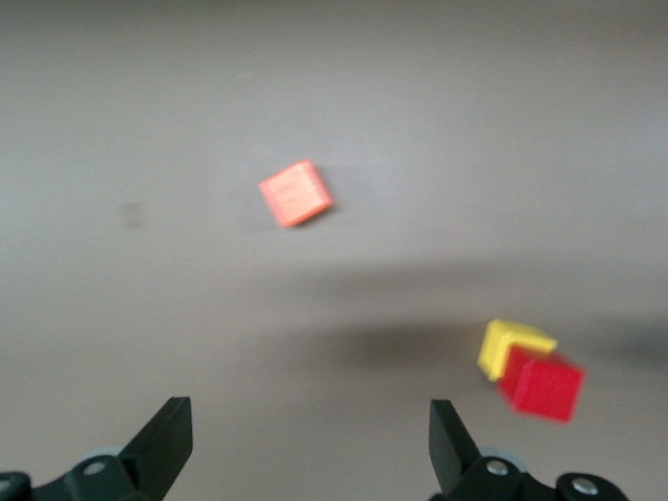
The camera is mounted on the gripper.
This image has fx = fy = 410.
1. Is the red block at [543, 388] nearer to the point the photo was taken from than the yellow cube at [508, 343]? Return a boolean.
true
2. Tell me the distance from the camera to the spot at pixel [156, 41]. Give it in cm. No need to be exact. Write numbers in words.
forty-three centimetres
3. Estimate how far the red block at [543, 388] lies from the yellow cube at [508, 343] in the physical scene. Give it in cm. No need to be exact. Write numbers in words.
six centimetres
4. Kindly provide the distance between the spot at pixel [106, 183] and the spot at pixel [218, 139]. Give it in cm. No need to be exact. Write numbers in words.
fourteen centimetres
